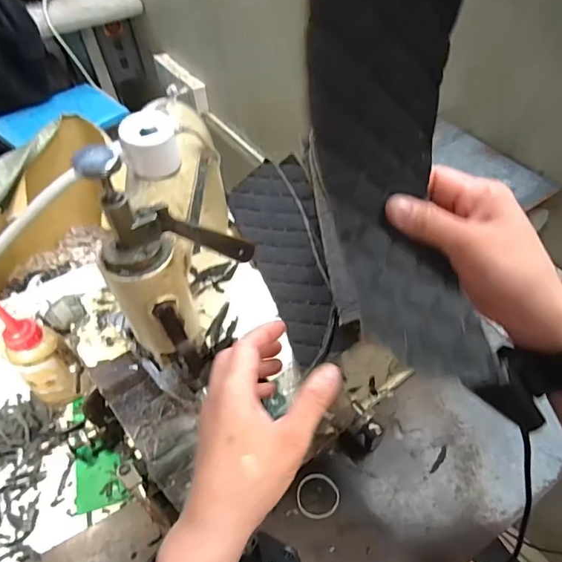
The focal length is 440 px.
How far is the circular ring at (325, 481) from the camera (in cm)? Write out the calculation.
Opposite edges: (317, 472), (317, 520)
Actual size ~ 5.5 cm
Size in pixels = 520 - 472 = 48 px
Depth = focal length * actual size / size in pixels = 440 * 5.5 / 48 = 50.4 cm
